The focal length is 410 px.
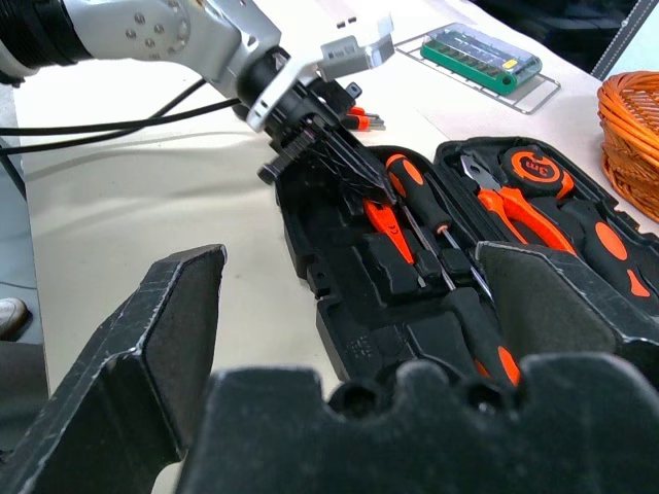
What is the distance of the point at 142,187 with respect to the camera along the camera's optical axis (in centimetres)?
31.0

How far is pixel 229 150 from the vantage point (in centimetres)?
35.6

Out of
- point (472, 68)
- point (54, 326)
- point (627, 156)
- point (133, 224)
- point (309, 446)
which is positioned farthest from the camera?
point (472, 68)

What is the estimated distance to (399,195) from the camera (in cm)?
32.3

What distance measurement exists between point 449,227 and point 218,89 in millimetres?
196

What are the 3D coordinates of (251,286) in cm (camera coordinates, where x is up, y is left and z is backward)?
(-2.7, 4.7, -26.5)

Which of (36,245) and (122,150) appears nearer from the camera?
(36,245)

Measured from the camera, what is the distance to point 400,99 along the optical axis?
1.568 feet

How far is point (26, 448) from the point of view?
1.98 inches

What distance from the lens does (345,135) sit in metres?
0.293

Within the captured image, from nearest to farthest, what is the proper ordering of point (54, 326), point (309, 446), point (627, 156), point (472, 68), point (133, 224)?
1. point (309, 446)
2. point (54, 326)
3. point (133, 224)
4. point (627, 156)
5. point (472, 68)

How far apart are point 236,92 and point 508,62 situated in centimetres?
42.3

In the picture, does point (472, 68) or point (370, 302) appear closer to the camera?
point (370, 302)

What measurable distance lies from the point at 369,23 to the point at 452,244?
0.507 ft

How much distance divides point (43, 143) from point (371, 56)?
0.270 metres

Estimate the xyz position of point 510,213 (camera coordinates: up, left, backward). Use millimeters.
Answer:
(26, -148, -322)

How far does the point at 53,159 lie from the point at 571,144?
520 millimetres

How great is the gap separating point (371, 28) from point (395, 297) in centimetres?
16.2

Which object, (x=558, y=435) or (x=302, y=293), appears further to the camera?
(x=302, y=293)

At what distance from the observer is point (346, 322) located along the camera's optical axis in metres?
0.236

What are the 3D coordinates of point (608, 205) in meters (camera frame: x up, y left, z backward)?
(0.033, -0.233, -0.331)

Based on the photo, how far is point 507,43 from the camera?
59.4 cm

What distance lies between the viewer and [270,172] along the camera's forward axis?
11.49 inches
